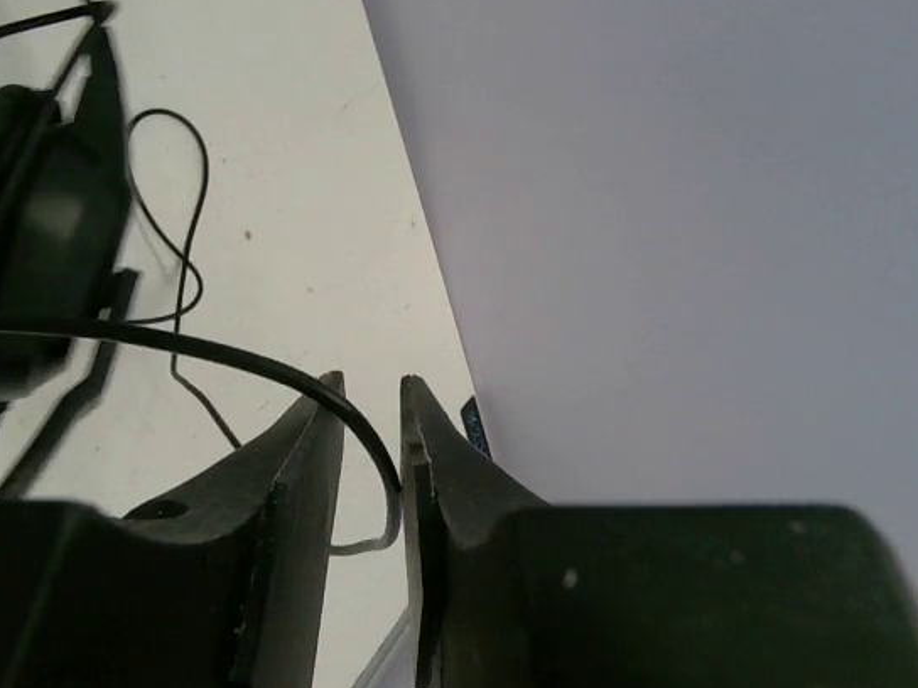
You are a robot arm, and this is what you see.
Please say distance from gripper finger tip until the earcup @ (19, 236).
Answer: 4.3 inches
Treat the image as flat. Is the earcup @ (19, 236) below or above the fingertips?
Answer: above
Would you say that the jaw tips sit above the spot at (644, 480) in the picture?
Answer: yes
